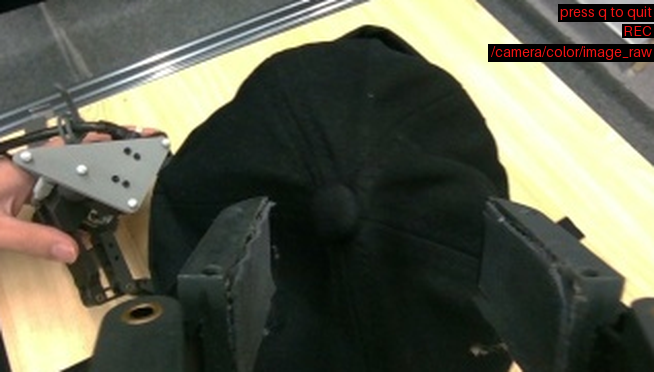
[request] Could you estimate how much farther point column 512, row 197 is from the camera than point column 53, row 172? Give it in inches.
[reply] It's 6.7 inches deeper.
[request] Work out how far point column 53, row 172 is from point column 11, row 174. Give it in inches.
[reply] approx 3.2 inches
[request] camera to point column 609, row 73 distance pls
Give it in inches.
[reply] Around 52.8 inches.
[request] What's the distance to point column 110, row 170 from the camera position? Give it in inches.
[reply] I'd say 11.1 inches.
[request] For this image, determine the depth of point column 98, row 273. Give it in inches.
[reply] I'd estimate 12.3 inches.
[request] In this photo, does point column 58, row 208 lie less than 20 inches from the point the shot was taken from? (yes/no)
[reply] yes
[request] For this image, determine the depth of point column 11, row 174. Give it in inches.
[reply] Roughly 12.3 inches from the viewpoint.
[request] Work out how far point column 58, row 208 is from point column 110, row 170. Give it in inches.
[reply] I get 2.1 inches.
